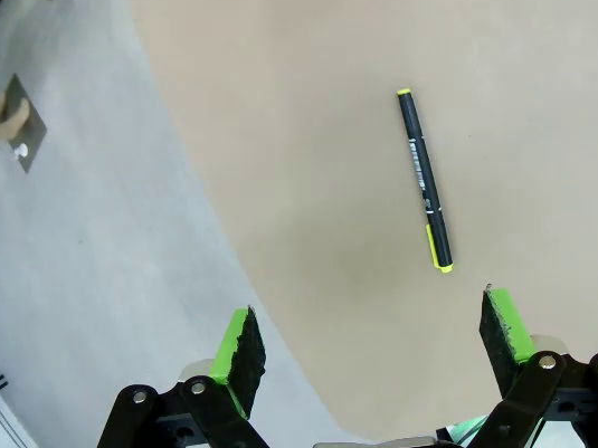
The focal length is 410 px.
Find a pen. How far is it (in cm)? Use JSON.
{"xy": [424, 181], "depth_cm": 27.4}
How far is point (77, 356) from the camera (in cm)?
161.7
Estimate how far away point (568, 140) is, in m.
0.257
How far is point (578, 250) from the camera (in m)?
0.270
